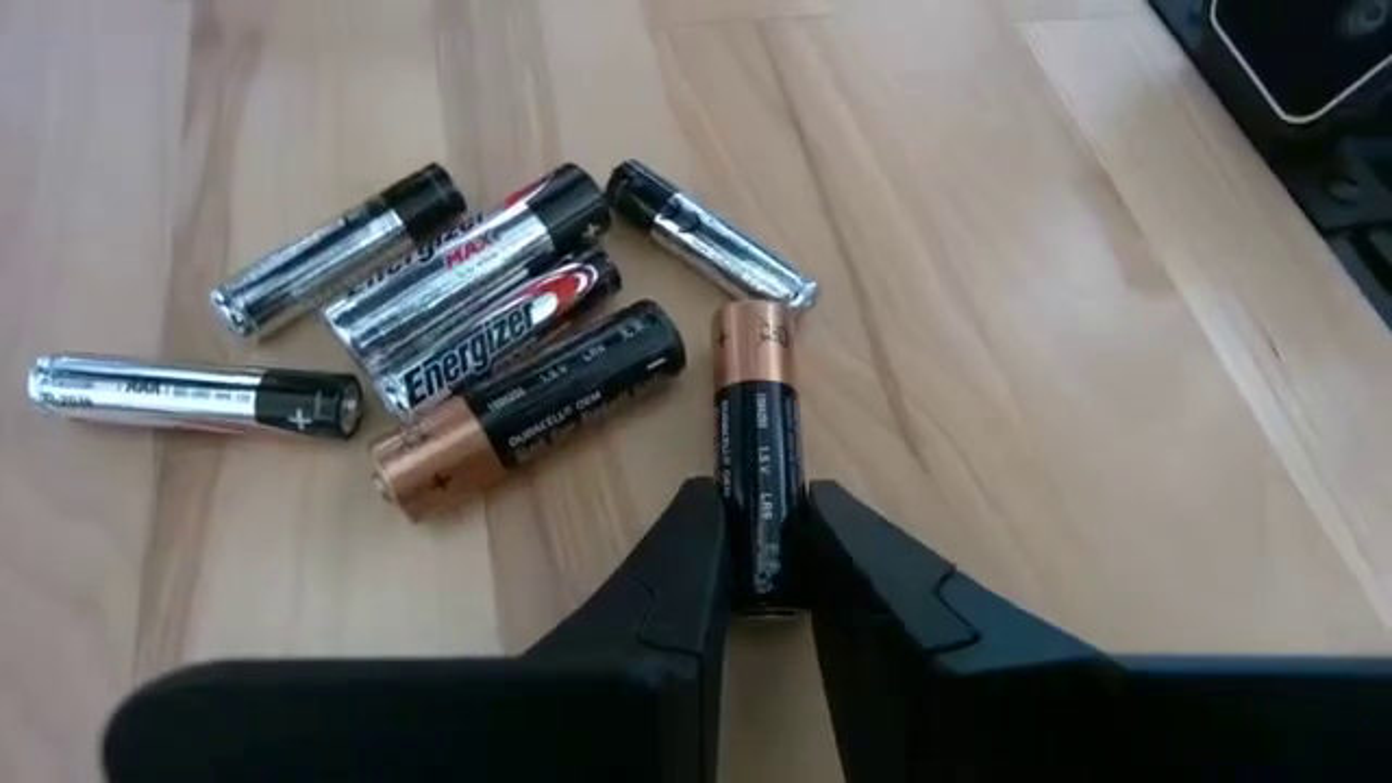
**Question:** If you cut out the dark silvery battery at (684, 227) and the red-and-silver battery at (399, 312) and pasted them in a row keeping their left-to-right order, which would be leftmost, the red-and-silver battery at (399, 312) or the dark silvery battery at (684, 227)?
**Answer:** The red-and-silver battery

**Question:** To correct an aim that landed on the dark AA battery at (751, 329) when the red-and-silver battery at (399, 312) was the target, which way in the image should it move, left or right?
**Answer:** Left

